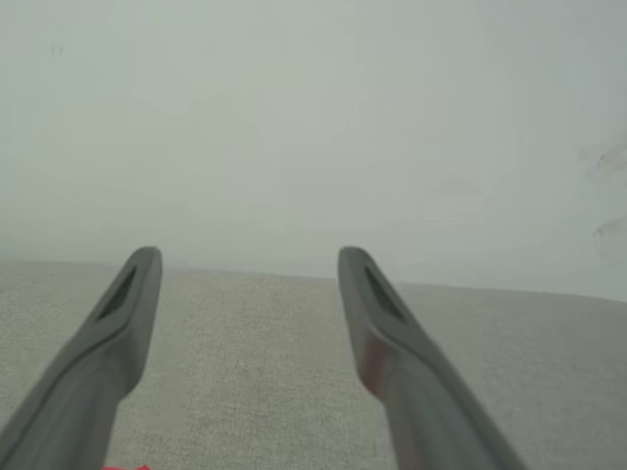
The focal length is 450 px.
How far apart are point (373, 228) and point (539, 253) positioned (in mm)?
220

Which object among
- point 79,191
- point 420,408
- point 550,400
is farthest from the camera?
point 79,191

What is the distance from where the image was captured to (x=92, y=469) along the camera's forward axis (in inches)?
2.46

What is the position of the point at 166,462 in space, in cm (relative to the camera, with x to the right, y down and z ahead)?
(-8.6, 13.4, 25.3)

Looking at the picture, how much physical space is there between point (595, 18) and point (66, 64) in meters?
0.660

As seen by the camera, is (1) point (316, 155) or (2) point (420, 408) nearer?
(2) point (420, 408)

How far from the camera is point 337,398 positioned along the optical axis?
0.313m

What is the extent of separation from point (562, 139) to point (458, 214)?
14.8 cm

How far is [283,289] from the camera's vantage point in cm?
46.9

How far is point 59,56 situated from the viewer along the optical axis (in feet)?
1.897

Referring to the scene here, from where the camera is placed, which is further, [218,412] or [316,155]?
[316,155]

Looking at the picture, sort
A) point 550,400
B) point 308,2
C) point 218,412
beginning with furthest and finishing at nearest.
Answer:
point 308,2 → point 550,400 → point 218,412

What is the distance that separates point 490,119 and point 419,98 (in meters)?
0.091

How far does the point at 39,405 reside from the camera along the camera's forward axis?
6.1cm

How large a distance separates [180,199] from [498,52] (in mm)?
449

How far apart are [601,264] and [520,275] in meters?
0.100

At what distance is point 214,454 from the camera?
0.261 meters

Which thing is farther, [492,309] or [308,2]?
[308,2]

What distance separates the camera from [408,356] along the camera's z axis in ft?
0.269

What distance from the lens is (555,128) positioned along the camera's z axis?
0.590 m

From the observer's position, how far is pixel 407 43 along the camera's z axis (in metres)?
0.562

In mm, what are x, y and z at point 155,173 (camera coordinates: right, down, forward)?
(-230, -92, 628)

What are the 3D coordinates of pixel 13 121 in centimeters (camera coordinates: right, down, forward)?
(-45.0, -17.2, 61.2)
